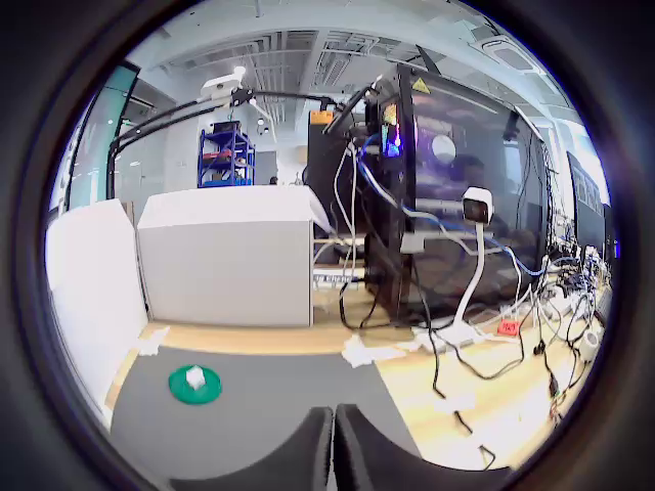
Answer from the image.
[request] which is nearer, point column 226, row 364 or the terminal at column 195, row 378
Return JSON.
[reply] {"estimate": "terminal at column 195, row 378"}
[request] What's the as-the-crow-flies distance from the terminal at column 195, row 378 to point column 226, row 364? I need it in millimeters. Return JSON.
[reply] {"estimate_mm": 74}
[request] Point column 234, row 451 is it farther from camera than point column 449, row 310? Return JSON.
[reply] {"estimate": false}
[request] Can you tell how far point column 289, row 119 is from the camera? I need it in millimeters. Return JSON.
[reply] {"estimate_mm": 4882}
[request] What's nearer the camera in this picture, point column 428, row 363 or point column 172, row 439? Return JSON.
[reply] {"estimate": "point column 172, row 439"}
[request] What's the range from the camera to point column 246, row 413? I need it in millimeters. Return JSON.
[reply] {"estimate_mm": 272}
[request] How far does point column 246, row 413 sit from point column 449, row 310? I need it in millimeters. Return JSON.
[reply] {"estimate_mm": 422}
